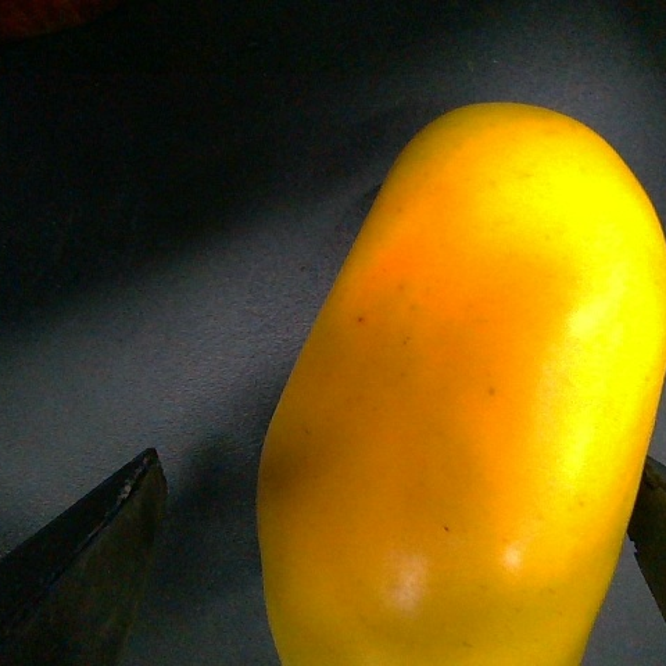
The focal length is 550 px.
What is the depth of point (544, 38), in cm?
12.8
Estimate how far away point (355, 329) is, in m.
0.079
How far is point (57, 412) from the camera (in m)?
0.123
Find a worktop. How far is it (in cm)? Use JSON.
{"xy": [100, 250], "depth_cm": 12.5}
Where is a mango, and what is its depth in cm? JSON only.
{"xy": [473, 390], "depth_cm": 7.2}
